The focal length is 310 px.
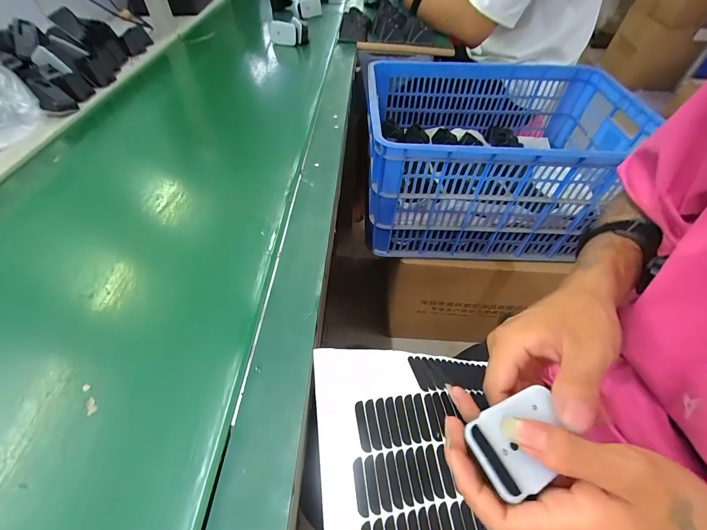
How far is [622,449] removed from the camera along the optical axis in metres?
0.174

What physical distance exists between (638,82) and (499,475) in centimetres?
277.7

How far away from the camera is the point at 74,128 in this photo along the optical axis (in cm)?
55.8

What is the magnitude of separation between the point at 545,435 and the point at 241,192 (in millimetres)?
1676

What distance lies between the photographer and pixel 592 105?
766 mm

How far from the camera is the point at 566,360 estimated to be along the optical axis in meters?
0.206

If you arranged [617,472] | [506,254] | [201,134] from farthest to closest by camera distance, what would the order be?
[201,134] > [506,254] > [617,472]

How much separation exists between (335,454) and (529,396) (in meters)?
0.146

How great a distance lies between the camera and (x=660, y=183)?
28.1cm

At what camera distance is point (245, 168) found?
155.2cm

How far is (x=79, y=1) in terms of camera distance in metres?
0.801

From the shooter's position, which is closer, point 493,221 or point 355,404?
point 355,404

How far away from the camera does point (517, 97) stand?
81.5cm

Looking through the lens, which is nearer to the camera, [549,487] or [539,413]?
[549,487]

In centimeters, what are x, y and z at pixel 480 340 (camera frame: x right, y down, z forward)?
(41.8, 24.7, 103.5)

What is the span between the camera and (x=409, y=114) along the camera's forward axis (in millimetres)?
863

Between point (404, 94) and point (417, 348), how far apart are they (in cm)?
76.4

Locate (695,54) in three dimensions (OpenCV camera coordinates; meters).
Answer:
(2.003, -1.237, 1.845)

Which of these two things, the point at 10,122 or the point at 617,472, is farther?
the point at 10,122

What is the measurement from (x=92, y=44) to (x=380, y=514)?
961mm

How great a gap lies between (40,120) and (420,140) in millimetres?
776

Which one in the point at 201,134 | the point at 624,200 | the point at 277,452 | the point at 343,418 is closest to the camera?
the point at 277,452

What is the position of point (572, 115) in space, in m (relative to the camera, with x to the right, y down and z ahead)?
(0.566, -0.386, 0.812)
